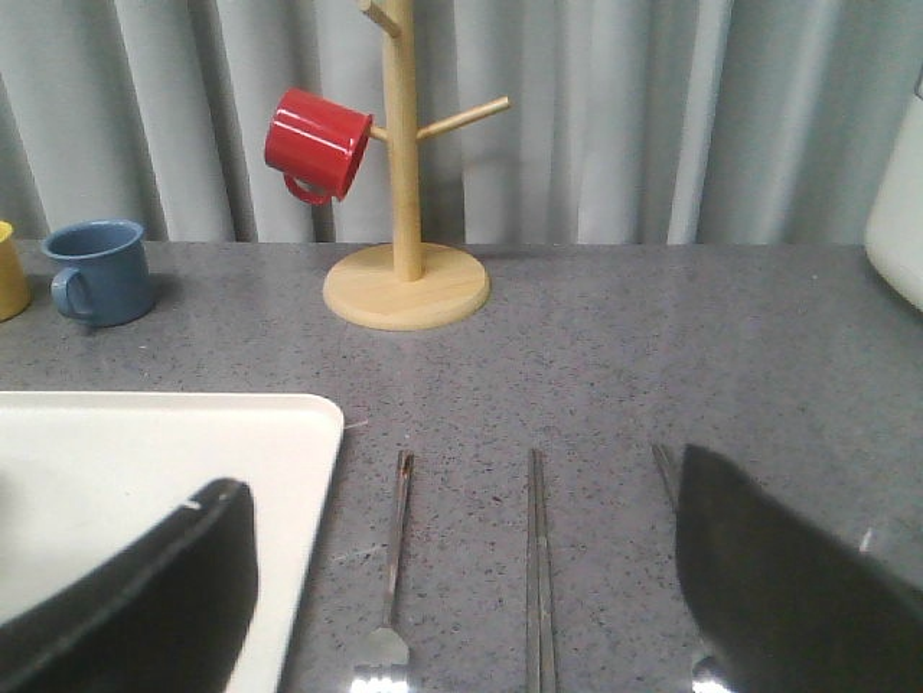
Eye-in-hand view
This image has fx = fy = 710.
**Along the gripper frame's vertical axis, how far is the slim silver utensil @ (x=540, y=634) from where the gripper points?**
It's 18.7 centimetres down.

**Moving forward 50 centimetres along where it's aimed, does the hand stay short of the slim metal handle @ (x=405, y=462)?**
No

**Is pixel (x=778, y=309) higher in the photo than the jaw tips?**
Yes.

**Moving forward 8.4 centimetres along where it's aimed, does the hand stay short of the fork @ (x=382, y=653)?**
Yes

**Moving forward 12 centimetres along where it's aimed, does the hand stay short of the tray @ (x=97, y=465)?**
Yes

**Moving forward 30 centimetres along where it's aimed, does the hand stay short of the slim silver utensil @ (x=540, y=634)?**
No

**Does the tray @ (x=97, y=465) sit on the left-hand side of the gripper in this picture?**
Yes

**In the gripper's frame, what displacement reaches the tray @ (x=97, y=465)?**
The fingertips will meet the tray @ (x=97, y=465) after a gripper-frame move of 22.9 centimetres to the left, 16.4 centimetres down and 28.8 centimetres forward.

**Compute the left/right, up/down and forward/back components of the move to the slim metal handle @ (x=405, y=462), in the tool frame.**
You'd move 3.7 centimetres to the left, 16.3 centimetres down and 29.0 centimetres forward.

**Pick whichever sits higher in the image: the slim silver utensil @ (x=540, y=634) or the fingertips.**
In the image, the fingertips appear higher than the slim silver utensil @ (x=540, y=634).

